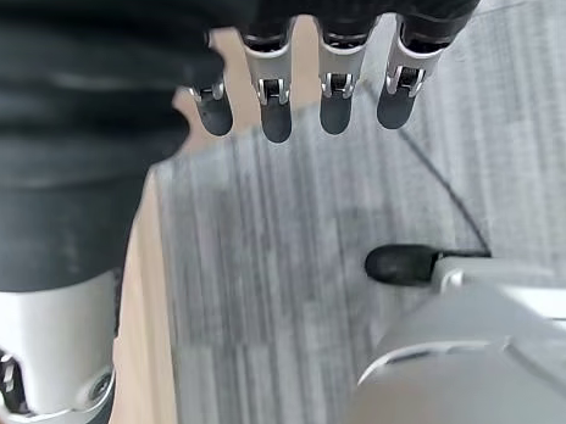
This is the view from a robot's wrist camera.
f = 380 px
what depth is the spot at pixel (514, 28) at
[centimetres]
60.0
Distance of the spot at pixel (223, 151) from the lens, in centimetres?
70.6
Which one is less deep in the scene, the spot at pixel (553, 403) or the spot at pixel (106, 43)?
spot at pixel (106, 43)
